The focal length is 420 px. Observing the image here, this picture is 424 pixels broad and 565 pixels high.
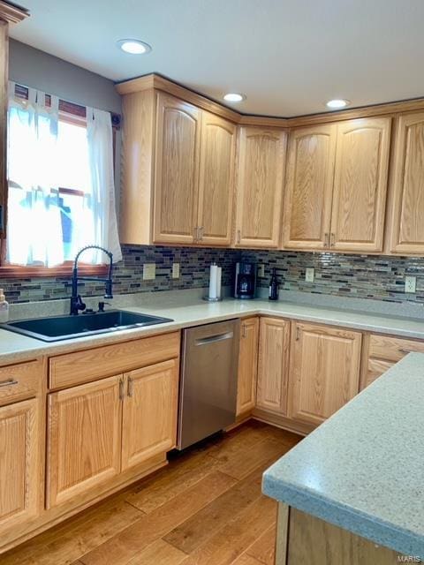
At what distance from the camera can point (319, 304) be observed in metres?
3.36

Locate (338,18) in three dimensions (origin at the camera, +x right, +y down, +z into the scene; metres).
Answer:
(0.52, -1.08, 1.73)

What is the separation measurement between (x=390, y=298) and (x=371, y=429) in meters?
2.17

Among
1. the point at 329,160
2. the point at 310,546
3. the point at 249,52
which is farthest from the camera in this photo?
the point at 329,160

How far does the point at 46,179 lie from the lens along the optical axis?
229cm

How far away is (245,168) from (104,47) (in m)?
1.36

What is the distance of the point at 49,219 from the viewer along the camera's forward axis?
2320mm

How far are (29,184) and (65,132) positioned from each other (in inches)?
15.6

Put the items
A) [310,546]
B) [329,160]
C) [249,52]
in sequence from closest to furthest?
1. [310,546]
2. [249,52]
3. [329,160]

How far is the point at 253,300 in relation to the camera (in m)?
3.47

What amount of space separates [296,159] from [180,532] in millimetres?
2542

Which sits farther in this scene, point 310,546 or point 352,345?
point 352,345

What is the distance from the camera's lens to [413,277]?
2949 mm

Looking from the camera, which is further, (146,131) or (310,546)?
(146,131)

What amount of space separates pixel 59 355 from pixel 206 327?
0.97m

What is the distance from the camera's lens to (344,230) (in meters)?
2.97

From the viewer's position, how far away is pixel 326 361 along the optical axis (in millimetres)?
2777

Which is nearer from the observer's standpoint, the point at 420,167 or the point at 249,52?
the point at 249,52

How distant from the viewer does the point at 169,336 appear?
7.73 feet

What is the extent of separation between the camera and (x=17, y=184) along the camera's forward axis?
2.19m

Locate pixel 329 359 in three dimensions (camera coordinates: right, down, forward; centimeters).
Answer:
(76, 50, 277)

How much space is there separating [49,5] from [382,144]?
2096 millimetres

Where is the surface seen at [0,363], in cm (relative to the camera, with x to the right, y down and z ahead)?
(-80, 31, 160)
